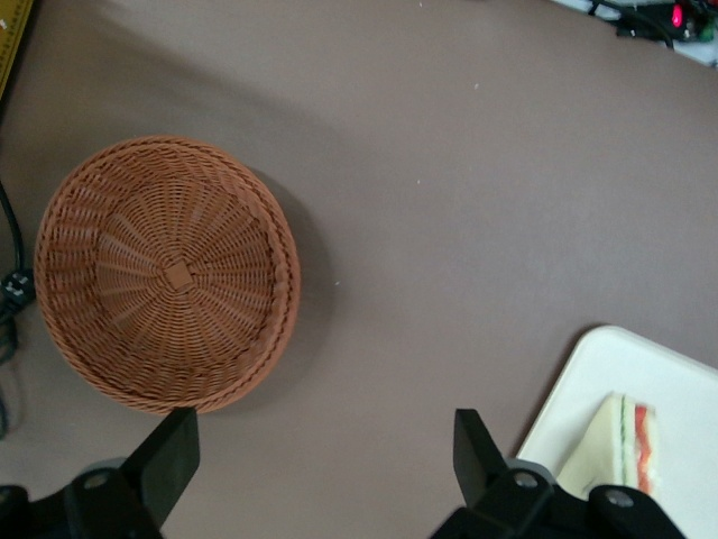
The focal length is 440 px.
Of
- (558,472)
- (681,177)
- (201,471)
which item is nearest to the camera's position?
(681,177)

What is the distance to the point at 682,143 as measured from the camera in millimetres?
436

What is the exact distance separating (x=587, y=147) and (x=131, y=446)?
2.063 ft

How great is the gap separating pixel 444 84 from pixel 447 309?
0.238m

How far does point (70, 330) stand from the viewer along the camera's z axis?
0.477 meters

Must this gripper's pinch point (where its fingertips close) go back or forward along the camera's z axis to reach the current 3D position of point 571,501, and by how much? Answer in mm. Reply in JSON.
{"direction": "back", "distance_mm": 60}

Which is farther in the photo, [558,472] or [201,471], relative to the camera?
[201,471]

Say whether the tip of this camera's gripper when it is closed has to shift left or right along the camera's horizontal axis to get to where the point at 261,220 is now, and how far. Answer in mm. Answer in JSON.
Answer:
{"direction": "left", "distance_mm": 93}

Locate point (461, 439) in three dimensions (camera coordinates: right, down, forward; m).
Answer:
(0.031, 0.051, 0.135)

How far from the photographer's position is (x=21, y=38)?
496 millimetres

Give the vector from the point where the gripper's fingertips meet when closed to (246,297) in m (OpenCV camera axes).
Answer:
(-0.116, -0.028, 0.318)

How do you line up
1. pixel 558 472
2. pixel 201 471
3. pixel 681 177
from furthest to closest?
pixel 201 471, pixel 558 472, pixel 681 177

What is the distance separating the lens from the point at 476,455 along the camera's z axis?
0.117m

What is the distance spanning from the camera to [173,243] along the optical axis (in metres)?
0.484

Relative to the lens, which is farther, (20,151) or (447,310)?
(20,151)

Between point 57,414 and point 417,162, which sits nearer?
point 417,162

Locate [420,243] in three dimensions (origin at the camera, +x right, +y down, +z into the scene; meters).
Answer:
(0.063, -0.035, 0.474)

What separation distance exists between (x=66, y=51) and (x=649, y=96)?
24.87 inches

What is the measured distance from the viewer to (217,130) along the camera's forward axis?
0.484 metres

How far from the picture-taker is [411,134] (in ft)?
1.520

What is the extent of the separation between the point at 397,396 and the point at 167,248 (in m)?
0.308

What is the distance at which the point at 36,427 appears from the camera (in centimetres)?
54.9

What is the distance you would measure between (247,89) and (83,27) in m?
0.202

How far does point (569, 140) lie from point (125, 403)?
1.794 ft

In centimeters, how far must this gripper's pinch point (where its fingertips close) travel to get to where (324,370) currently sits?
34.3

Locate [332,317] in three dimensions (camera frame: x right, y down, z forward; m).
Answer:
(-0.033, 0.047, 0.493)

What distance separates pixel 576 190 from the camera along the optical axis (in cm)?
45.2
